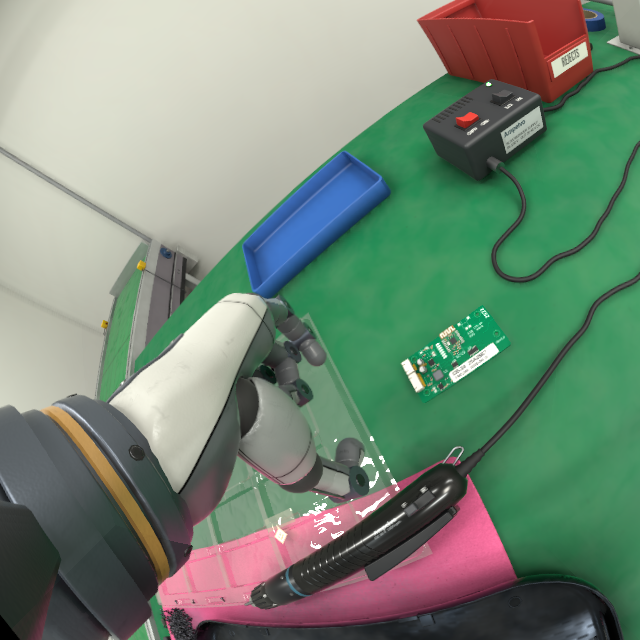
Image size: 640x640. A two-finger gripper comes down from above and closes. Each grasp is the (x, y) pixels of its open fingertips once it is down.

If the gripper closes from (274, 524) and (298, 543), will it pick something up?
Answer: Yes

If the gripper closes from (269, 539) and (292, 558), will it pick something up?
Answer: No

